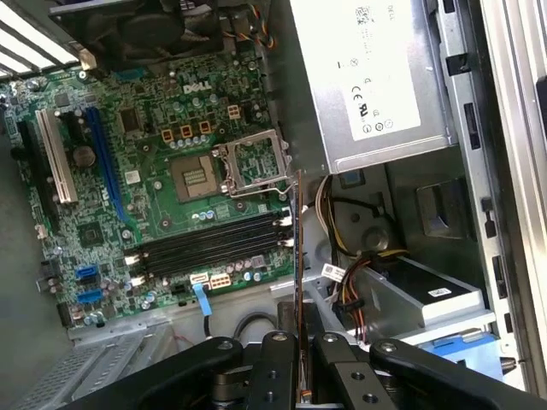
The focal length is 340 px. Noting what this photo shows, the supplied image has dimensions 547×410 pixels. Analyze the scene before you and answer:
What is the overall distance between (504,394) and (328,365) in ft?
0.142

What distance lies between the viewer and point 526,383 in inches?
8.20

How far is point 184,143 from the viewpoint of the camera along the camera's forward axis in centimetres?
32.7

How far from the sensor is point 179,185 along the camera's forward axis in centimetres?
32.7

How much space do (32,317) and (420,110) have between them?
1.149ft

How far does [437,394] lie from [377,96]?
6.26 inches

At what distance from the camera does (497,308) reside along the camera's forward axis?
0.203 metres

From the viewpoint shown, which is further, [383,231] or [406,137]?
[383,231]

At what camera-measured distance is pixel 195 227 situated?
333 mm

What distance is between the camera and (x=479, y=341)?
20.4 cm

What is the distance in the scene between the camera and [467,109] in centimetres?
19.4

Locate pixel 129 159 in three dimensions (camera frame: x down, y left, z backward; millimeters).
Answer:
(-48, 140, -325)

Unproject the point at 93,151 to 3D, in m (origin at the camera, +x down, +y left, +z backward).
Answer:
(-0.054, 0.171, -0.317)

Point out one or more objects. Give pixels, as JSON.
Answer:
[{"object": "stick", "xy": [297, 248]}]

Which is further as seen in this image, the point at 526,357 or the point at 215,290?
the point at 215,290

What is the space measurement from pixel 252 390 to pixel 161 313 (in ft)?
0.967

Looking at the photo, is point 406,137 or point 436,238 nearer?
point 406,137

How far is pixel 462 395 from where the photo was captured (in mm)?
84
